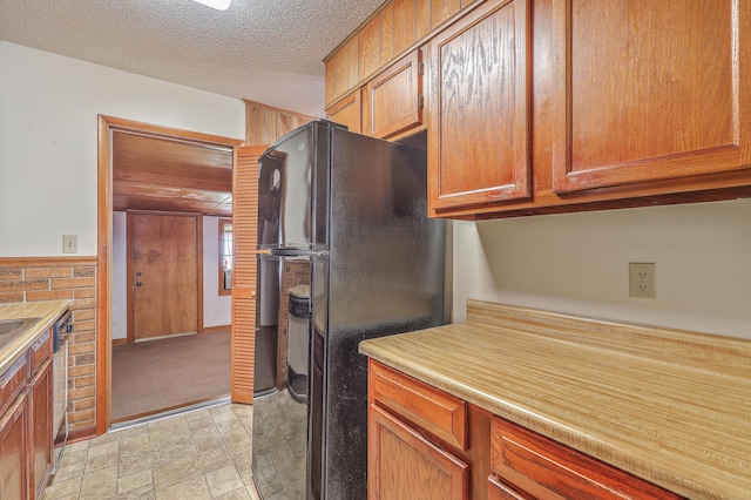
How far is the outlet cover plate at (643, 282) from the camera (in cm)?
113.5
